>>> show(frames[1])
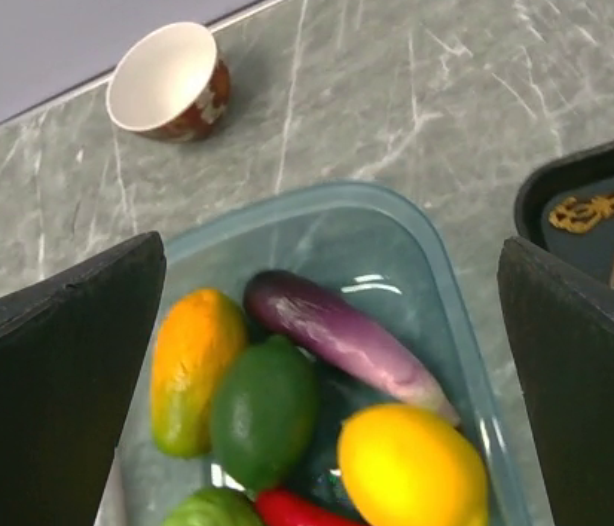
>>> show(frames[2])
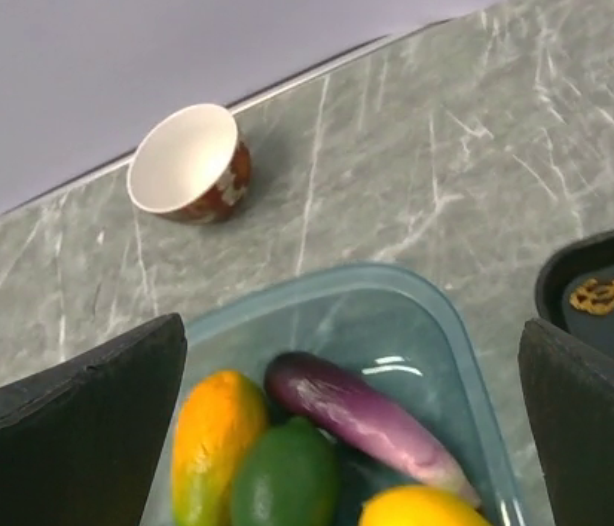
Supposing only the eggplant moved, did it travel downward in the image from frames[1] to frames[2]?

yes

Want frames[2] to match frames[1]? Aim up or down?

down

